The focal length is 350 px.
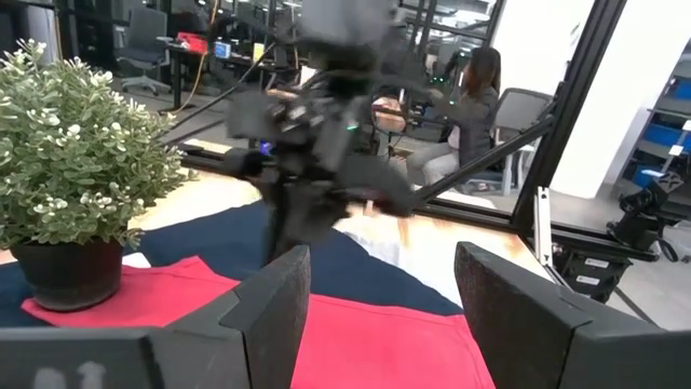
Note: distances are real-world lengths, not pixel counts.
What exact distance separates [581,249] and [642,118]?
3.97 m

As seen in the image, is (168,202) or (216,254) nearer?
(216,254)

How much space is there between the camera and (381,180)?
0.25m

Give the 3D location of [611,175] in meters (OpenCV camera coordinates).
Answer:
(2.950, -0.254, 3.884)

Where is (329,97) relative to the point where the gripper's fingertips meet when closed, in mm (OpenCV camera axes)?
(-25, -99, 170)

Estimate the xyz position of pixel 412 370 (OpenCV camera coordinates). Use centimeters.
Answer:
(6.2, 16.6, 33.5)

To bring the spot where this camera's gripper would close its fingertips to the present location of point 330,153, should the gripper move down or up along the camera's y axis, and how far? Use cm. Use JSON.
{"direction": "up", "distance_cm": 5.3}

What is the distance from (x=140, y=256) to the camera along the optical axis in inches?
16.85

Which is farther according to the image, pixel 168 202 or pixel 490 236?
pixel 490 236

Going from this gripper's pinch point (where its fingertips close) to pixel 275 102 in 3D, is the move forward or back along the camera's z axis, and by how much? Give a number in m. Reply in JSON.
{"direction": "forward", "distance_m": 0.141}

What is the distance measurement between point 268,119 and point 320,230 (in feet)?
0.34

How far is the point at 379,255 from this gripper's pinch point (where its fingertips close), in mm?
441

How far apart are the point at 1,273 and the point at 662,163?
15.929ft

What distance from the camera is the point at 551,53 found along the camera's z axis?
3558 mm

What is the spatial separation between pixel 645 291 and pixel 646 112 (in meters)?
2.18

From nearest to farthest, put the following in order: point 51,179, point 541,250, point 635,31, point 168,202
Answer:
1. point 51,179
2. point 168,202
3. point 541,250
4. point 635,31

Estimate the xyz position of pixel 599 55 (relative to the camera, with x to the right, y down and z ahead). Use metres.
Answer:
(0.439, -0.249, 0.604)

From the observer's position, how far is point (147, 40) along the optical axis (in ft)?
13.39

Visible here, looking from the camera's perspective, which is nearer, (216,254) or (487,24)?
(216,254)

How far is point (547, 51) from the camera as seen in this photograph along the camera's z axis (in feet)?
11.72

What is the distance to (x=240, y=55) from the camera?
371.7 cm

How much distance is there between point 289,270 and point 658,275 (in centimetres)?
363.5

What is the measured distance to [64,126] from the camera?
0.25 m

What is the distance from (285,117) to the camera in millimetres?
251

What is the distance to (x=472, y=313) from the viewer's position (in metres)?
0.09

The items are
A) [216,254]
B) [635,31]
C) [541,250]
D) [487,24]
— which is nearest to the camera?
[216,254]

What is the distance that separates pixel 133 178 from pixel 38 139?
0.224ft
